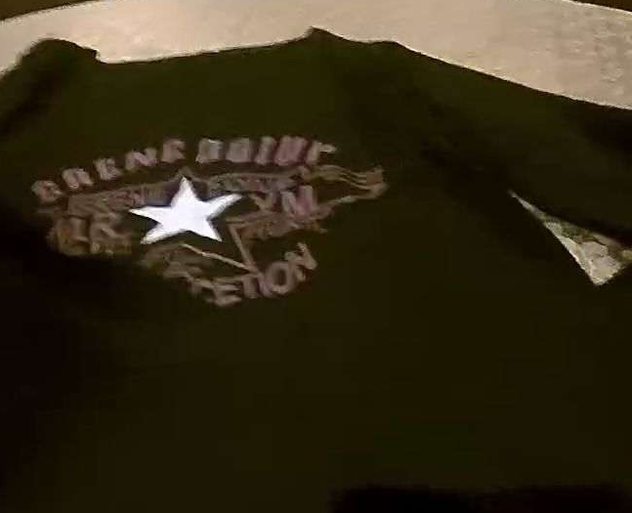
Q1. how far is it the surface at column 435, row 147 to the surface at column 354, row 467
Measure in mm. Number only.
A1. 215

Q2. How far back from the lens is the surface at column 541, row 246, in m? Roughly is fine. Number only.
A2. 0.31

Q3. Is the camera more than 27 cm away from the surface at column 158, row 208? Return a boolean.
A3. True

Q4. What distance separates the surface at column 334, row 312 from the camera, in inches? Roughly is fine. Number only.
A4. 11

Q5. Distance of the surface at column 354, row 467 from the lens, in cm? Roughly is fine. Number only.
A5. 22

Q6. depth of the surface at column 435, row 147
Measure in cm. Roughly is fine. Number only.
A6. 39

